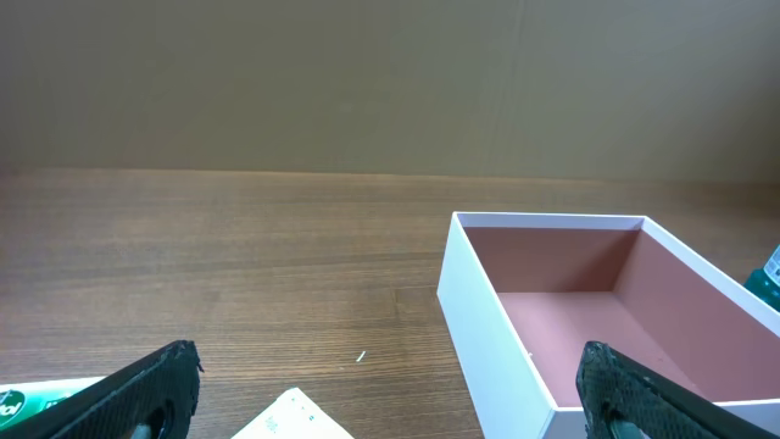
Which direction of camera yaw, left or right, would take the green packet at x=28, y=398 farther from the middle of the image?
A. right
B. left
A.
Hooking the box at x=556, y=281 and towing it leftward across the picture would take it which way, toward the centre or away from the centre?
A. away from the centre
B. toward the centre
B.
